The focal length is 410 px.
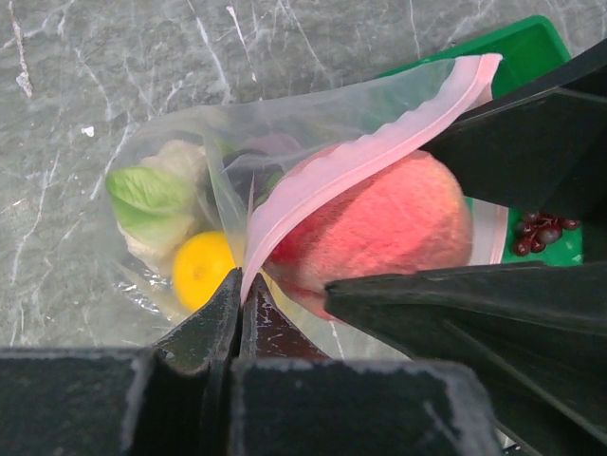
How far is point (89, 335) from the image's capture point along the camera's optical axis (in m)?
0.35

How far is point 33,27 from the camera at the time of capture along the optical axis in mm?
387

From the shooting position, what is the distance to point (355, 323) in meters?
0.13

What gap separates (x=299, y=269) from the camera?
136mm

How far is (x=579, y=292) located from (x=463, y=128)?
3.28 inches

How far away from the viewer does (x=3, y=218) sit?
1.149 ft

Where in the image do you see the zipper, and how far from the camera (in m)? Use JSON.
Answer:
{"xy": [366, 157], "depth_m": 0.129}

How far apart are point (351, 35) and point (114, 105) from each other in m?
0.28

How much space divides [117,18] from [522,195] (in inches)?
16.78

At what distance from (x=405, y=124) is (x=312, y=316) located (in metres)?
0.30

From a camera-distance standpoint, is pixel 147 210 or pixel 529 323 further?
pixel 147 210

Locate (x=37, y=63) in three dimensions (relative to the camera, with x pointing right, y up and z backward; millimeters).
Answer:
(-265, 164, -382)

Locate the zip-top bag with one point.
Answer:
(176, 133)

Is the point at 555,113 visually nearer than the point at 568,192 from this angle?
Yes

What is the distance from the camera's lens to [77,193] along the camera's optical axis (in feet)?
1.22

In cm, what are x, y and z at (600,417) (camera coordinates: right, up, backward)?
(6.6, -4.2, -9.7)

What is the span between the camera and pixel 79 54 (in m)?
0.40

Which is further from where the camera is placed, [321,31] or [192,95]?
[321,31]

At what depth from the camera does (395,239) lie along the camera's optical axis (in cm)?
12.6
